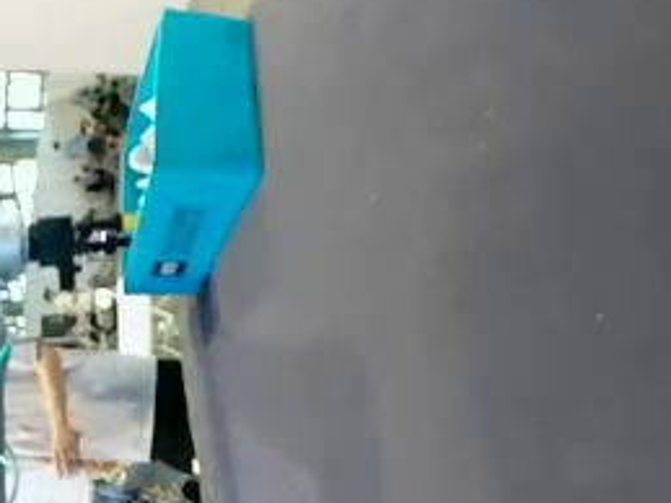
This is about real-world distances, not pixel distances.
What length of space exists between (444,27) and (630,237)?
0.713ft

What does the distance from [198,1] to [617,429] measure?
5.921 metres

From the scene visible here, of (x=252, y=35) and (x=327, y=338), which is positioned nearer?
(x=327, y=338)

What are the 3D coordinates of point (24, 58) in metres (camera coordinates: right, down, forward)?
(-3.738, -2.397, 5.428)

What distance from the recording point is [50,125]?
21.406 ft

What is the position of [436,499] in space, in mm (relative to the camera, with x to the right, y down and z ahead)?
(67, 172, 348)

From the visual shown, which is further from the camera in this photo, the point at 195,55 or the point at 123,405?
the point at 123,405

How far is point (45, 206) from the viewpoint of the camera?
259.82 inches

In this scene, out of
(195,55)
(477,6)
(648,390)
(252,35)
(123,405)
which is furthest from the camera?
(123,405)

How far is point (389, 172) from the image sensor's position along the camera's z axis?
0.416 m

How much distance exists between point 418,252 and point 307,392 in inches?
9.05

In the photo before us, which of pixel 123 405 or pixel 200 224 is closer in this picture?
pixel 200 224

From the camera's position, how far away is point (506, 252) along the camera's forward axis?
0.303m

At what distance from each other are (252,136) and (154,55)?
288 millimetres

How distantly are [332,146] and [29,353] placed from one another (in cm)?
125.8

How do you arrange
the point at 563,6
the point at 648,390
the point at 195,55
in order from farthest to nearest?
1. the point at 195,55
2. the point at 563,6
3. the point at 648,390

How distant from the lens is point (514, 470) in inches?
11.18

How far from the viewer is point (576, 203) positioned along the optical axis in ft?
0.851

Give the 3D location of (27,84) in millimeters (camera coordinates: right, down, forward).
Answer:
(-3957, -2240, 5911)

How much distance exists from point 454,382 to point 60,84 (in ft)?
25.137

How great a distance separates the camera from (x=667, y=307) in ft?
0.685

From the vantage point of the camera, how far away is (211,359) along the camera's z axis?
2.856 feet

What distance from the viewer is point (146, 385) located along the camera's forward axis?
1.548 metres
